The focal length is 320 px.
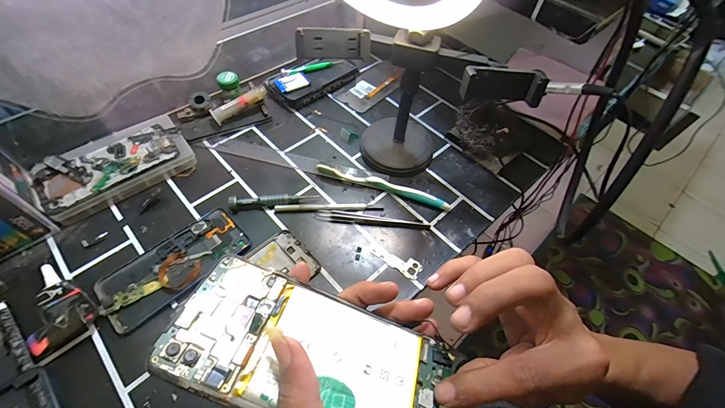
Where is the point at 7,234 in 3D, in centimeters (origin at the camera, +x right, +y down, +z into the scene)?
(-38.2, 3.2, 35.0)

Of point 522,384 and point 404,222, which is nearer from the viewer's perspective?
point 522,384

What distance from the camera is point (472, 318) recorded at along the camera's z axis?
0.515ft

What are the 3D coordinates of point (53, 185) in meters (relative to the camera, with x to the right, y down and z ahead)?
(-0.372, -0.022, 0.391)

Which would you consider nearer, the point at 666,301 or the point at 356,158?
the point at 356,158

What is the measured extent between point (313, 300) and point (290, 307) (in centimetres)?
1.4

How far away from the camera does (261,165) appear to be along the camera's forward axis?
1.507 ft

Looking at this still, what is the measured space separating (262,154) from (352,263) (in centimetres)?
21.4

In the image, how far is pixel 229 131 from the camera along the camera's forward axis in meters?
0.491

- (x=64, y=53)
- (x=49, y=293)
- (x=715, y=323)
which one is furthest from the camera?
(x=715, y=323)

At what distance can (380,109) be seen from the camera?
1.785 ft

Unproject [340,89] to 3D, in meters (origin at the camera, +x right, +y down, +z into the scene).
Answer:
(-0.038, -0.197, 0.562)

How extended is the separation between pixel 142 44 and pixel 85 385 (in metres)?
0.393

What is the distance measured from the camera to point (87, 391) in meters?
0.294

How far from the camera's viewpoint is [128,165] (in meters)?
0.412

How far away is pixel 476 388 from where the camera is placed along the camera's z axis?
0.546 ft

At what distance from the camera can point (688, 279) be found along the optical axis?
1220 millimetres

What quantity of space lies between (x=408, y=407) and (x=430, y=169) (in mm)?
347

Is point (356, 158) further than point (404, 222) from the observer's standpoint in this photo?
Yes

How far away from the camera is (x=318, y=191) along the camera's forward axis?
17.27 inches

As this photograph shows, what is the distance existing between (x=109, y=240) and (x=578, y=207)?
156.0 centimetres

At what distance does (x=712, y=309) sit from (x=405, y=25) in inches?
61.54

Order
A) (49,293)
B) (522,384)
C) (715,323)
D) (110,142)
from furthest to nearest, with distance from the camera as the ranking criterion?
1. (715,323)
2. (110,142)
3. (49,293)
4. (522,384)
